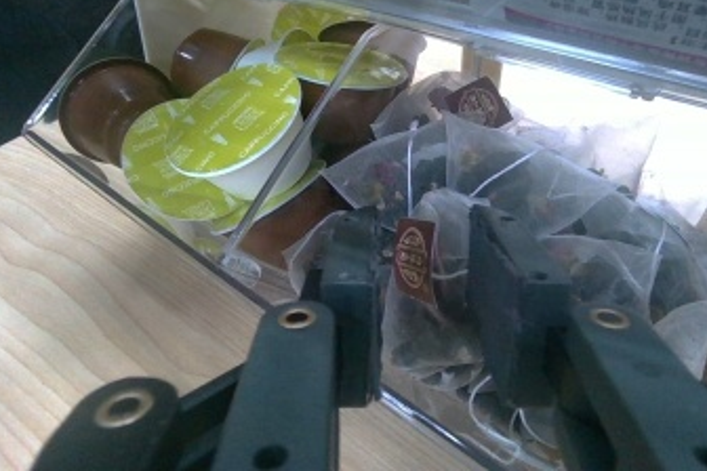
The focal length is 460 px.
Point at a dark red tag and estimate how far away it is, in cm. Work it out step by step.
Location: (415, 253)
Endpoints: (414, 219), (414, 297)
Size in pixels = 297 - 219 = 78 px
Real size: about 1.7 cm
Depth = focal length * real size / size in pixels = 460 * 1.7 / 78 = 10.0 cm
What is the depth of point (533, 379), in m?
0.072
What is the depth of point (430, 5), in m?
0.123
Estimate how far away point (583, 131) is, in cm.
16.5
